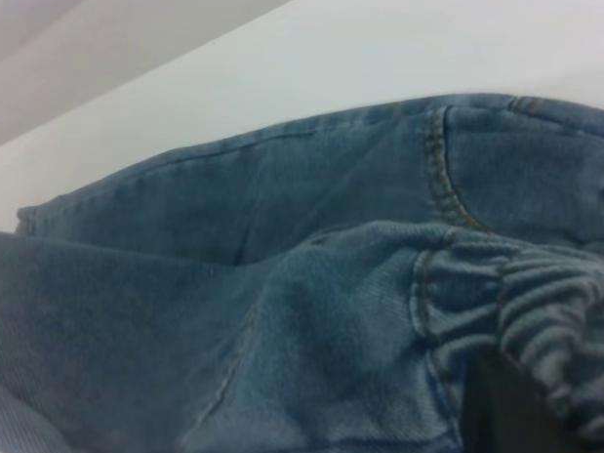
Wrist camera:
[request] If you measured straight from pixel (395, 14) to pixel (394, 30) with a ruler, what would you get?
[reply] About 1.0 centimeters.
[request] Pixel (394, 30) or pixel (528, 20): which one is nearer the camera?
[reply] Pixel (528, 20).
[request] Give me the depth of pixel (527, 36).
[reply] About 27.5 centimeters.
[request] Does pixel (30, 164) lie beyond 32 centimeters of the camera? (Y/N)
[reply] Y.
